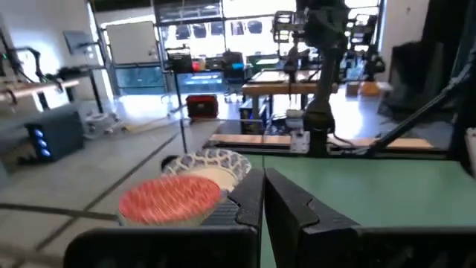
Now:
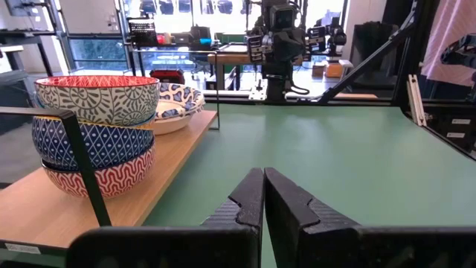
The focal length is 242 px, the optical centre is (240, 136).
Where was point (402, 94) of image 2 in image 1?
[460, 147]
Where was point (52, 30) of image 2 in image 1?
[102, 65]
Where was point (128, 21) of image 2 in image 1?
[166, 51]
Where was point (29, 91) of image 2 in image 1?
[82, 121]
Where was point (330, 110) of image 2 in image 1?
[378, 165]
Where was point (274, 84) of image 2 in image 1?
[316, 137]
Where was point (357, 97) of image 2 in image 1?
[407, 148]
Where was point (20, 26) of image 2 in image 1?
[77, 63]
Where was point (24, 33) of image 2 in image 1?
[80, 69]
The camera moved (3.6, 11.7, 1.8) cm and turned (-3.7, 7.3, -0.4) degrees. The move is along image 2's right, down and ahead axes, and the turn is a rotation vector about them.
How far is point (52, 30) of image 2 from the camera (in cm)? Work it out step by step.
Same point in image 1: (102, 65)
Lens distortion: small
Corrected for the turn = (102, 65) rotated by (3.7, -7.3, 0.4) degrees = (54, 39)
Disparity in y = 39 − 30 = 9 px, too small to triangulate
Estimated depth ≈ 381.1 cm
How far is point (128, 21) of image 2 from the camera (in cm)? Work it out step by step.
Same point in image 1: (166, 51)
Lens distortion: small
Corrected for the turn = (166, 51) rotated by (3.7, -7.3, 0.4) degrees = (129, 28)
Disparity in y = 28 − 21 = 7 px, too small to triangulate
Estimated depth ≈ 418.6 cm
